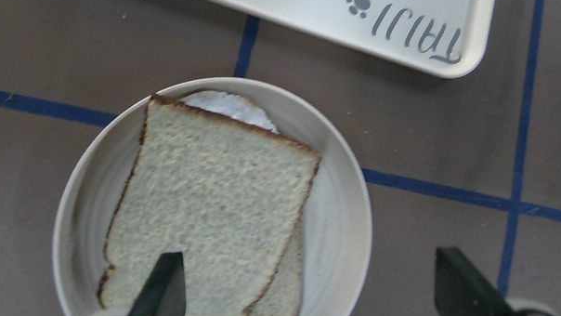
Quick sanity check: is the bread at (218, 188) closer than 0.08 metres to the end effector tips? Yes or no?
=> no
